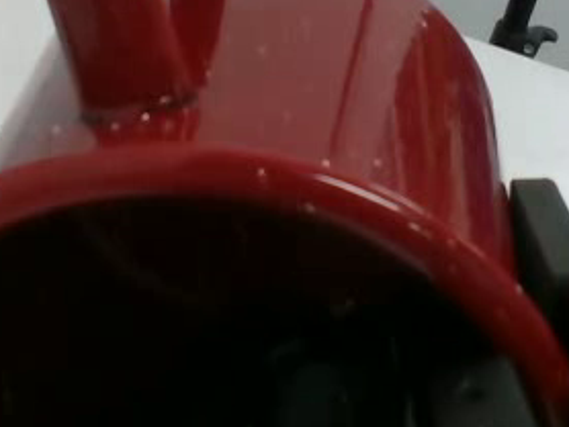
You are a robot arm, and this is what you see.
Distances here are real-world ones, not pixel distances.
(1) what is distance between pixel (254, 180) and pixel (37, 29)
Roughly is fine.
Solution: approx. 52 cm
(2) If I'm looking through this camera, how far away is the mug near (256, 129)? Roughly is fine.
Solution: approx. 13 cm
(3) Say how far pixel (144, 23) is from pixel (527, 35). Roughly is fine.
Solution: approx. 75 cm
